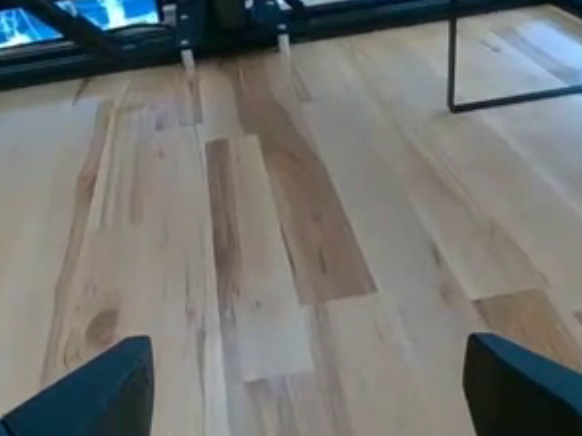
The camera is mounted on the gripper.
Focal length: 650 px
**Question:** Out of the spot at 357,184 and the spot at 451,279, which one is the farther away?
a. the spot at 357,184
b. the spot at 451,279
**Answer:** a.

**Question:** ok so the spot at 337,427 and the spot at 353,218, which one is further away from the camera in this shot
a. the spot at 353,218
b. the spot at 337,427
**Answer:** a.

**Question:** What's the distance from my viewpoint to the spot at 192,403?
a. 63 cm
b. 30 cm
**Answer:** b.

